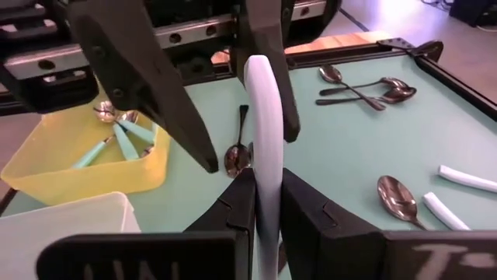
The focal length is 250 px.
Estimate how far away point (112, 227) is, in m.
0.290
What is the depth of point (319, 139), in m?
0.393
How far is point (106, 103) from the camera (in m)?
0.471
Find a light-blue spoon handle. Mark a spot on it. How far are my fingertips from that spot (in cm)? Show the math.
Where the fingertips would meet: pixel (271, 181), depth ≈ 10.9 cm
Light-blue spoon handle: pixel (264, 117), depth ≈ 8.4 cm
Ahead = object depth − fingertip depth = 8.4 − 10.9 = -2.5 cm
Right of the fingertips ≈ -0.5 cm
Down from the fingertips ≈ -2.6 cm
Distance = √(ahead² + right² + down²) = √((-2.5)² + (-0.5)² + (-2.6)²) = 3.6 cm
